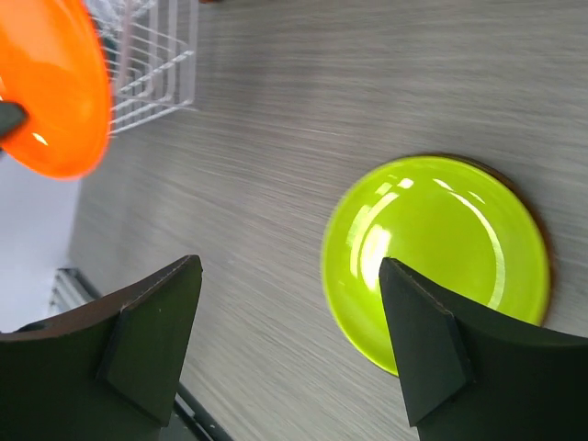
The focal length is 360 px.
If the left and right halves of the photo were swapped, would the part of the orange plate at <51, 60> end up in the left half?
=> No
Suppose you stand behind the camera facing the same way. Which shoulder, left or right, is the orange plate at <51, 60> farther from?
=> Right
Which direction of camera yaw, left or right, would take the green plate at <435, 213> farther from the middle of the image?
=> Left
